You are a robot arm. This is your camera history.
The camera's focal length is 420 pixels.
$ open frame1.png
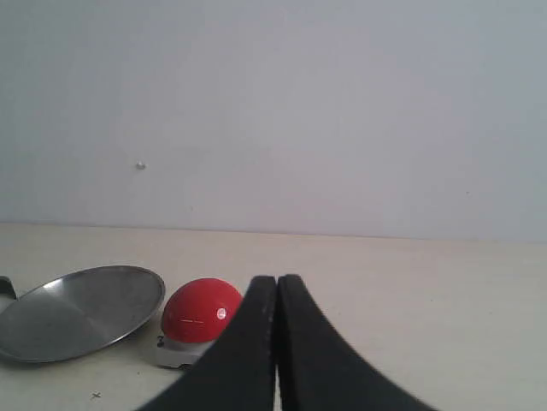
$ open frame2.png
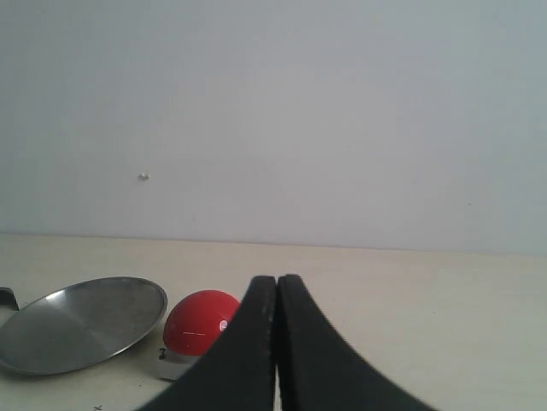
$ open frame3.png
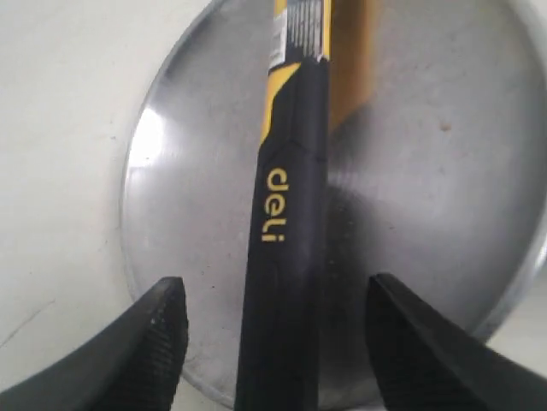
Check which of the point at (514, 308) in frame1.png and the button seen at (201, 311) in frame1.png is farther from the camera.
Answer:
point at (514, 308) in frame1.png
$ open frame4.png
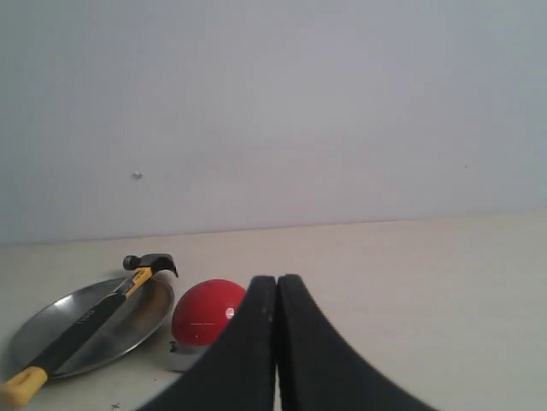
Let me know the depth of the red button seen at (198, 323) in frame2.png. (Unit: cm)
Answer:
44.2
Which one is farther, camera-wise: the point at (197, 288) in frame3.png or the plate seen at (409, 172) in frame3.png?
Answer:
point at (197, 288) in frame3.png
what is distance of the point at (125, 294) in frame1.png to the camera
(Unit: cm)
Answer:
59.0
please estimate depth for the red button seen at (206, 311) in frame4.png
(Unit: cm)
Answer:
44.5
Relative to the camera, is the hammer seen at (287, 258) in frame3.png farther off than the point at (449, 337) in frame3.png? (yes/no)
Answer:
Yes.
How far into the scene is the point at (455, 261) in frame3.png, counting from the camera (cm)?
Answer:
15.0
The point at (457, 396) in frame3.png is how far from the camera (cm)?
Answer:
6.7
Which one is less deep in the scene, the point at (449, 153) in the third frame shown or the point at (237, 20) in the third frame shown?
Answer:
point at (449, 153) in the third frame shown
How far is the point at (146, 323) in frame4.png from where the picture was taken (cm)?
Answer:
54.4
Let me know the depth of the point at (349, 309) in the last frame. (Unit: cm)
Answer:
50.4
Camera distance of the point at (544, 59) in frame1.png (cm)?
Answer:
57.2
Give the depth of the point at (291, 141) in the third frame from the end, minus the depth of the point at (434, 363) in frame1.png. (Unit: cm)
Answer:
26.6
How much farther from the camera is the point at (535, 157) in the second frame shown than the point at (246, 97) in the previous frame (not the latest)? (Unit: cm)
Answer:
38.9
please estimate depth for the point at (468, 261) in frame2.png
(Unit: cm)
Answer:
65.7
